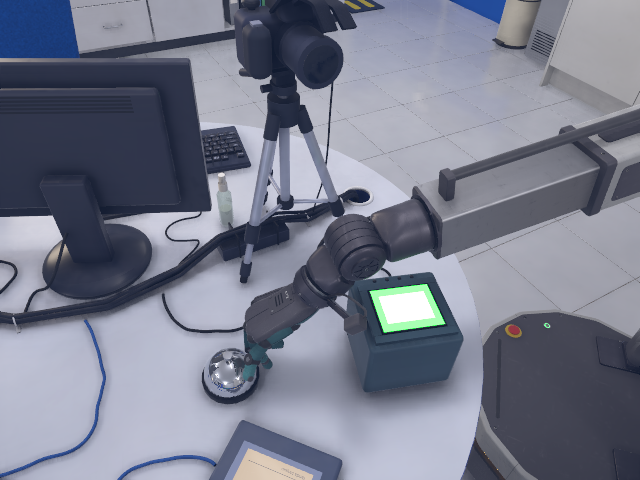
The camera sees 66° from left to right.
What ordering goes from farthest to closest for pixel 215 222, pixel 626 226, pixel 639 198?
pixel 639 198, pixel 626 226, pixel 215 222

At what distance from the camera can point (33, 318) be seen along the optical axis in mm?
806

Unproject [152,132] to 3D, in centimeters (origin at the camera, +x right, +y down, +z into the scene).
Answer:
(-25.9, -16.6, 75.7)

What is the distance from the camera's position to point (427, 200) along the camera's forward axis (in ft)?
2.053

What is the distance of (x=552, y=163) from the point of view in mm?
648

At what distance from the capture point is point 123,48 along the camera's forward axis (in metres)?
3.319

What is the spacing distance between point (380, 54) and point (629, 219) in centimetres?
204.0

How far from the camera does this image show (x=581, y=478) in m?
1.155

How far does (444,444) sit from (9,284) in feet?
2.563

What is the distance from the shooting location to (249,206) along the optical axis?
1.061 metres

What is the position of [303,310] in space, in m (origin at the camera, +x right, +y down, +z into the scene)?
(-0.022, 0.095, 0.658)

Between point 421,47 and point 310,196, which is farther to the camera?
point 421,47

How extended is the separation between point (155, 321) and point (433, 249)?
482mm

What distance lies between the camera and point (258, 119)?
9.202ft

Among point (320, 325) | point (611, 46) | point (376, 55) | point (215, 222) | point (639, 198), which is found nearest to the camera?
point (320, 325)

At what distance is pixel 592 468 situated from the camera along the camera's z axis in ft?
3.847

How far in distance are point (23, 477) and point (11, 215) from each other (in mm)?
448

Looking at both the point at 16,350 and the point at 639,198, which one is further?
the point at 639,198

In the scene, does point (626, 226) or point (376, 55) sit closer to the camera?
point (626, 226)

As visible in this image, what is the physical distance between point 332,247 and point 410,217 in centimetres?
10.6

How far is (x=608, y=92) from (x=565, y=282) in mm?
1533

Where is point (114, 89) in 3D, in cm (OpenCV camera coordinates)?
(-29.9, -21.9, 71.3)

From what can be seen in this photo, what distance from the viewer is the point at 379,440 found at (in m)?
0.693
